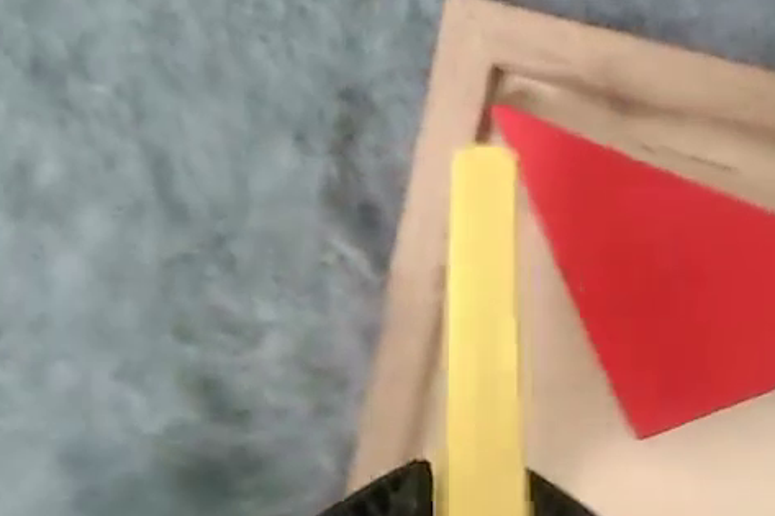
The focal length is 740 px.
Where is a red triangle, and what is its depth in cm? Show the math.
Pixel: (677, 341)
Edges: (652, 432), (743, 204)
Apparent size = sqrt((743 - 652)^2 + (432 - 204)^2) = 245 px
Physical size ≈ 4.8 cm
Distance from the camera = focal length * physical size / apparent size = 740 * 4.8 / 245 = 14.5 cm
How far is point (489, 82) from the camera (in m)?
0.141
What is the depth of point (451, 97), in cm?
14.3
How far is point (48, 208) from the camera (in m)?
0.170
